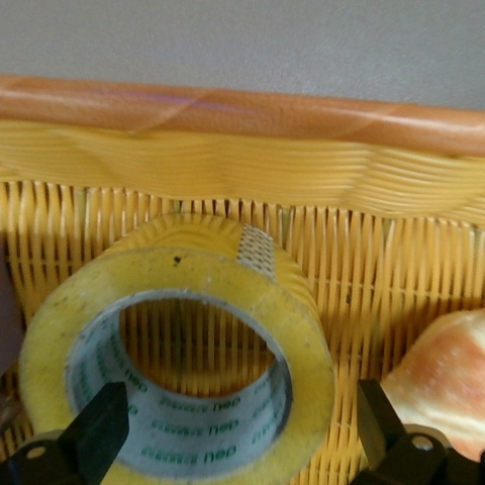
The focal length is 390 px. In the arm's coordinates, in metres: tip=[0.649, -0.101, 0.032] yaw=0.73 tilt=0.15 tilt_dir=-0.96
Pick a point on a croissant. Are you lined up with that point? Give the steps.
Croissant: at (461, 383)
Spot straight below the gripper: (247, 354)
Gap right in the image ≈ 0.085 m
Gap up in the image ≈ 0.008 m, after correcting for the viewing angle (in raw pixels, the point is below the landing spot)
Image right, in the arm's axes = (cos(yaw), sin(yaw)) = (cos(0.73), sin(0.73)) = (0.745, 0.667)
Image up, in the arm's axes = (-sin(yaw), cos(yaw)) = (-0.667, 0.745)
Move = gap right × image right + gap up × image up = 0.085 × (0.745, 0.667) + 0.008 × (-0.667, 0.745) = (0.058, 0.063) m
Goal = tip + move = (0.649, -0.101) + (0.058, 0.063) = (0.707, -0.038) m
Length of the move = √(0.058² + 0.063²) = 0.086 m
Lined up (within 0.02 m)? 0.086 ≥ 0.02, so no
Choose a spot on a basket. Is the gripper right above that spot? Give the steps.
Basket: at (415, 214)
Spot straight below the gripper: (247, 354)
Gap right in the image ≈ 0.072 m
Gap up in the image ≈ 0.070 m
Image right, in the arm's axes = (cos(yaw), sin(yaw)) = (cos(0.73), sin(0.73)) = (0.745, 0.667)
Image up, in the arm's axes = (-sin(yaw), cos(yaw)) = (-0.667, 0.745)
Move = gap right × image right + gap up × image up = 0.072 × (0.745, 0.667) + 0.070 × (-0.667, 0.745) = (0.007, 0.100) m
Goal = tip + move = (0.649, -0.101) + (0.007, 0.100) = (0.656, -0.001) m
Length of the move = √(0.007² + 0.100²) = 0.100 m
Lined up (within 0.02 m)? 0.100 ≥ 0.02, so no
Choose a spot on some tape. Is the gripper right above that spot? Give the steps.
Tape: at (254, 434)
Spot straight below the gripper: (247, 354)
Gap right in the image ≈ 0.005 m
Gap up in the image ≈ -0.017 m
Image right, in the arm's axes = (cos(yaw), sin(yaw)) = (cos(0.73), sin(0.73)) = (0.745, 0.667)
Image up, in the arm's axes = (-sin(yaw), cos(yaw)) = (-0.667, 0.745)
Move = gap right × image right + gap up × image up = 0.005 × (0.745, 0.667) + (-0.017) × (-0.667, 0.745) = (0.015, -0.009) m
Goal = tip + move = (0.649, -0.101) + (0.015, -0.009) = (0.664, -0.110) m
Length of the move = √(0.015² + (-0.009)²) = 0.017 m
Lined up (within 0.02 m)? 0.017 < 0.02, so yes
